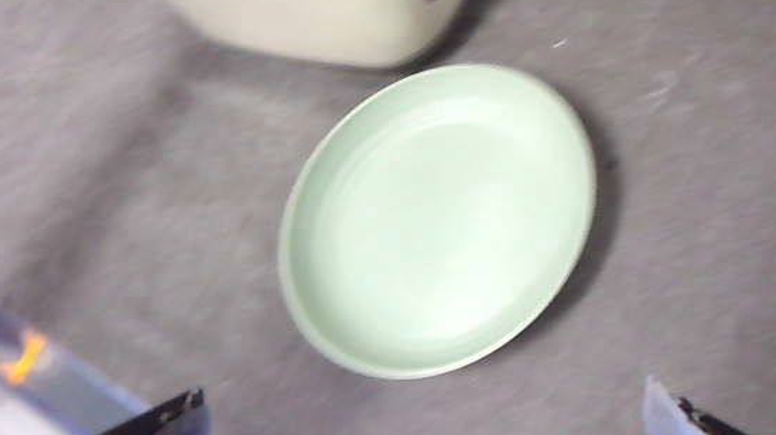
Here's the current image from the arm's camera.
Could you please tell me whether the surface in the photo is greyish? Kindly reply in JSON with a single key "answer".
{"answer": "yes"}
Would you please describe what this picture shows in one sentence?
A pale green plate lies on a greyish surface, with part of a cream-coloured object at the top edge and the tips of a gripper at the bottom corners.
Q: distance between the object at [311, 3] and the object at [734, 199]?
27.0 centimetres.
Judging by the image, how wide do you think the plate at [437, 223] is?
20.7 centimetres.
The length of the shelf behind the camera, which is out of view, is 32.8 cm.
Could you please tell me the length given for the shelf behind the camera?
32.8 cm
